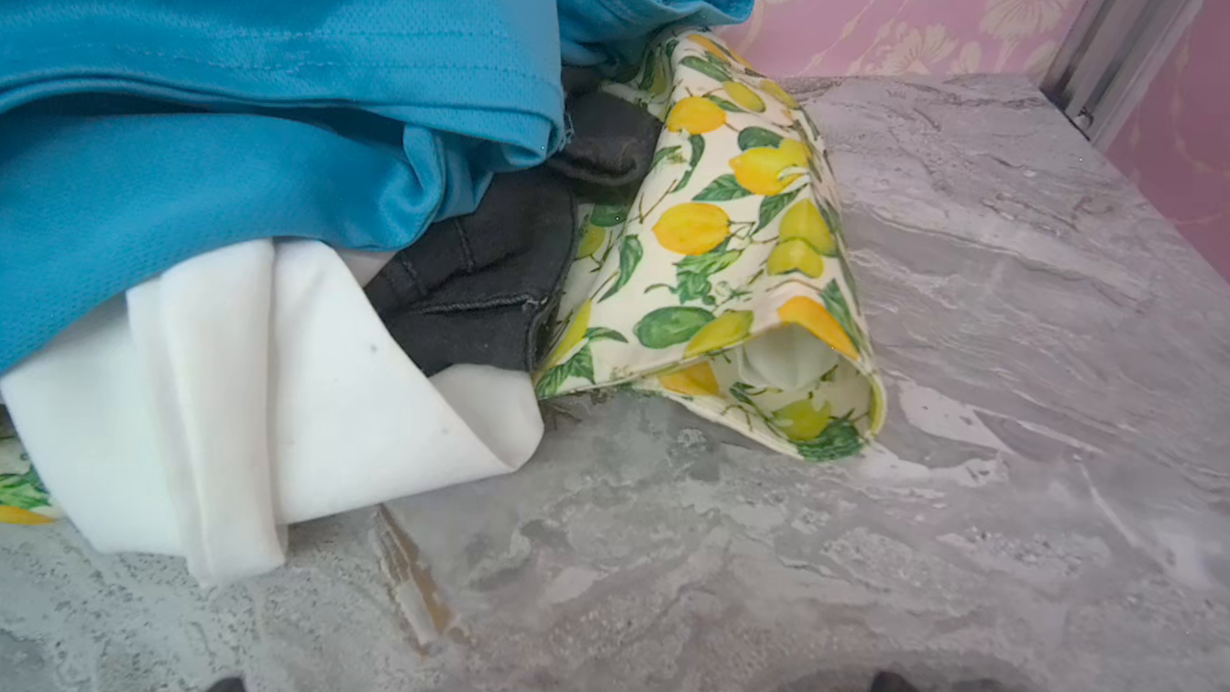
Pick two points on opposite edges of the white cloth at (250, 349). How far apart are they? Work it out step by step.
Actual span ≈ 6.9 cm
Endpoints: (211, 253), (318, 516)
Span in the image = √((318 − 211)² + (516 − 253)²) = 284 px
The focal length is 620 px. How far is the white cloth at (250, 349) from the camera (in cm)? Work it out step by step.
Distance = focal length × actual span ÷ span in the image = 620 × 6.9 ÷ 284 = 15.1 cm
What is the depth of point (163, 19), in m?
0.158
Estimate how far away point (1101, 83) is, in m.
0.378
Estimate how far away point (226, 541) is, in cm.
15.1
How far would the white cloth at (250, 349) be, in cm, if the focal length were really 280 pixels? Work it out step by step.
Distance = focal length × actual span ÷ span in the image = 280 × 6.9 ÷ 284 = 6.8 cm
